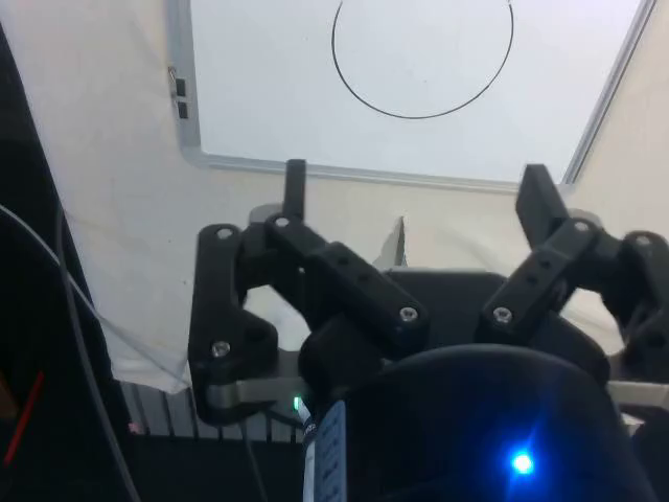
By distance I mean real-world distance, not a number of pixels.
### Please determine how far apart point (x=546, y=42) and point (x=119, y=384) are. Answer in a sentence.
The actual distance between point (x=546, y=42) and point (x=119, y=384) is close to 29.2 inches.

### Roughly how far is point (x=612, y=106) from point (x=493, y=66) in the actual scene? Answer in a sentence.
The estimated distance from point (x=493, y=66) to point (x=612, y=106) is 4.7 inches.

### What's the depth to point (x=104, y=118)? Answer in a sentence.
Measured from the camera, point (x=104, y=118) is 24.4 inches away.

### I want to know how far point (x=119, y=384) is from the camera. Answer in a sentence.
The camera depth at point (x=119, y=384) is 37.4 inches.

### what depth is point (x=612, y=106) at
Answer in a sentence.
From the look of it, point (x=612, y=106) is 22.8 inches from the camera.

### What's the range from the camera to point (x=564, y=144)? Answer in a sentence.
The estimated depth of point (x=564, y=144) from the camera is 24.0 inches.

